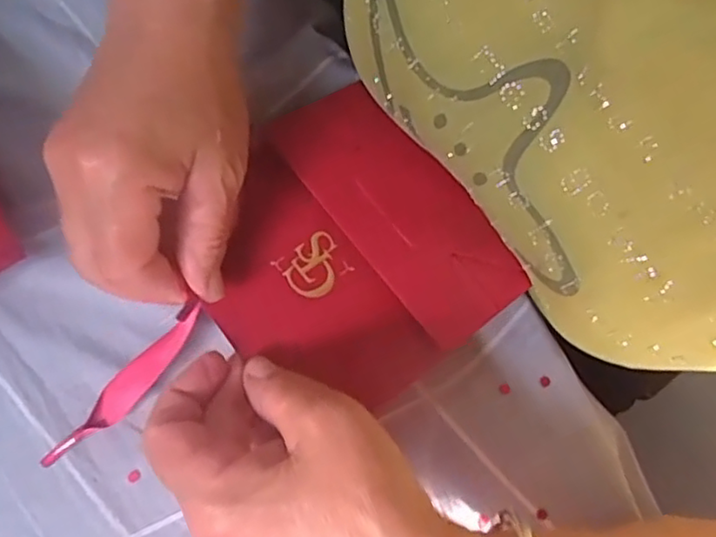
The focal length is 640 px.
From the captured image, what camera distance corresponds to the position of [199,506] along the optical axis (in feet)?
0.717

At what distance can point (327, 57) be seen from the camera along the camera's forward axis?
1.137 ft

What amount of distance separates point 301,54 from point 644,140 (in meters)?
0.188

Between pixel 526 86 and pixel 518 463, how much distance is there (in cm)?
17.0

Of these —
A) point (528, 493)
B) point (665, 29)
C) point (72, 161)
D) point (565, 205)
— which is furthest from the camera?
point (528, 493)

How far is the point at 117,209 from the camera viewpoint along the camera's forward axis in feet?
0.751

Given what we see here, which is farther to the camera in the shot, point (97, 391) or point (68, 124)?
point (97, 391)

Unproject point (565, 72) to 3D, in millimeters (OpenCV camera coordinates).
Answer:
(80, -75, 242)

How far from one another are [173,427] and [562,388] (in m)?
0.179

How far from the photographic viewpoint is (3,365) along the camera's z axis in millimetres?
319

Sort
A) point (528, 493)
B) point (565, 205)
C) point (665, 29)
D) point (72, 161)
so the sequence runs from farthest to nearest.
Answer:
point (528, 493), point (565, 205), point (72, 161), point (665, 29)

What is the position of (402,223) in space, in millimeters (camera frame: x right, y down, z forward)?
(21, -22, 303)

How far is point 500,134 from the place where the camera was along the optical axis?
0.270 meters

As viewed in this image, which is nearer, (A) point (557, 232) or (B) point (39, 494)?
(A) point (557, 232)

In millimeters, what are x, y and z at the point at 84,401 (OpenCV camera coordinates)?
(-131, 64, 311)

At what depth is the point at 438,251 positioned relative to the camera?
300 mm

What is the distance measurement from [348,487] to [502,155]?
15.0 centimetres

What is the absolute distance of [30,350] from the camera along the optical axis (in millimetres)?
321

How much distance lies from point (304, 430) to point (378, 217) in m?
0.119

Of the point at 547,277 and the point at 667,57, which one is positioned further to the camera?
the point at 547,277

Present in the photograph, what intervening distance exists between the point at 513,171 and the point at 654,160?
60 millimetres

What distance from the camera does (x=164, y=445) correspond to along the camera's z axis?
232 millimetres

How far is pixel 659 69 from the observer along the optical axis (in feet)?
0.697
